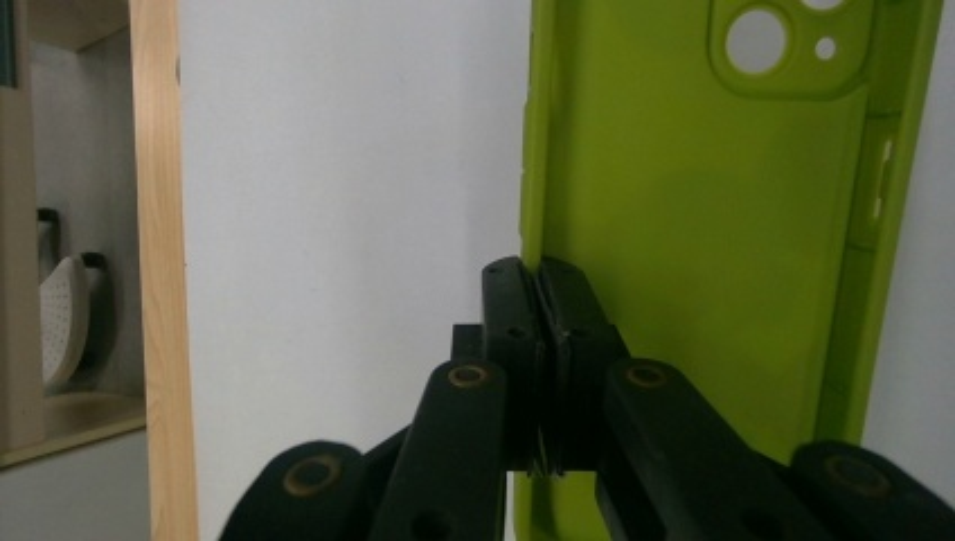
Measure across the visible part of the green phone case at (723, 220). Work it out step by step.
Physical size ≈ 6.5 cm
Edges: (523, 205), (896, 233)
Apparent size = √((896 - 523)² + (233 - 205)²) = 374 px
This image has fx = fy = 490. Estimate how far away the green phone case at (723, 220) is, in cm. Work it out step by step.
Distance = focal length · physical size / apparent size = 490 · 6.5 / 374 = 8.5 cm
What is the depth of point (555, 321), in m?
0.078
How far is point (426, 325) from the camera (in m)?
0.240
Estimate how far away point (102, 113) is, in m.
1.535
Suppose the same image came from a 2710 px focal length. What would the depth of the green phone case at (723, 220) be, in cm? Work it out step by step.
Distance = focal length · physical size / apparent size = 2710 · 6.5 / 374 = 47.1 cm
